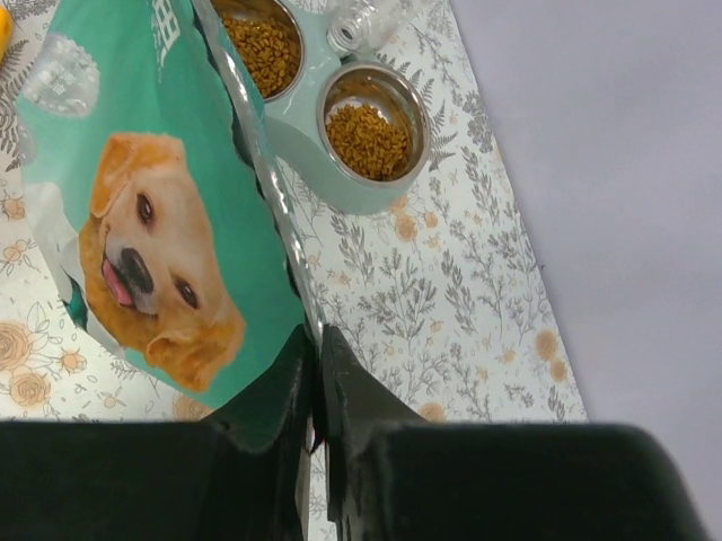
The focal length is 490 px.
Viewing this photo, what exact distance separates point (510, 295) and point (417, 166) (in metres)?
0.225

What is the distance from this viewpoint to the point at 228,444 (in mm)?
37

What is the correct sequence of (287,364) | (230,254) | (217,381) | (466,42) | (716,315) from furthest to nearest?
(466,42)
(716,315)
(217,381)
(230,254)
(287,364)

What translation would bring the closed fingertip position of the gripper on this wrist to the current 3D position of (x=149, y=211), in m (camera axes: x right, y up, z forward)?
(-0.071, 0.044, 0.039)

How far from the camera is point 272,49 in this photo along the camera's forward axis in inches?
18.84

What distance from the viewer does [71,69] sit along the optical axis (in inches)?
8.36

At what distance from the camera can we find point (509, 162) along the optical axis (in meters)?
0.656

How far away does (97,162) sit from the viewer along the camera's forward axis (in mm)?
210

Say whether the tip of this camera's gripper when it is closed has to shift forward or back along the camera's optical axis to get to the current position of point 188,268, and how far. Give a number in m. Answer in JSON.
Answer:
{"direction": "forward", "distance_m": 0.035}

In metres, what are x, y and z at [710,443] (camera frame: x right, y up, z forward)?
(0.384, -0.192, 0.565)

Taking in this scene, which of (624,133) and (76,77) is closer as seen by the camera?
(76,77)

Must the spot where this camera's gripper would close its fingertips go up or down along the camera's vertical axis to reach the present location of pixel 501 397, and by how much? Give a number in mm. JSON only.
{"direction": "down", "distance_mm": 138}

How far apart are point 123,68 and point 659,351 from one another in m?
0.605

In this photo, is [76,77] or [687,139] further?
[687,139]

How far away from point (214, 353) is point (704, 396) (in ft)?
1.862

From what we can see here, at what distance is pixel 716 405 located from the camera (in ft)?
1.784

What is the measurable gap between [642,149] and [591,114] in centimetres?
6.6

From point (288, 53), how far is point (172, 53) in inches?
13.77

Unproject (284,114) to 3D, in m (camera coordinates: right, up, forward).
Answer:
(-0.073, 0.148, 0.460)

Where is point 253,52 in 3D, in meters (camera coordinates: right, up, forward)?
(-0.106, 0.214, 0.472)

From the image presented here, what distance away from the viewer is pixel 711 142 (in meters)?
0.464

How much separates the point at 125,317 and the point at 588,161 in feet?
1.711

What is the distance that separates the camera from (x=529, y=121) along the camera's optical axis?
611 mm

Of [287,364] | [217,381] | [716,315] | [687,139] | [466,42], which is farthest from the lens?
[466,42]

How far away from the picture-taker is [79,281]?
24.4 centimetres

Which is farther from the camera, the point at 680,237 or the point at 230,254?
the point at 680,237

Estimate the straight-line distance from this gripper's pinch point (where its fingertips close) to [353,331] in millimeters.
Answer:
385
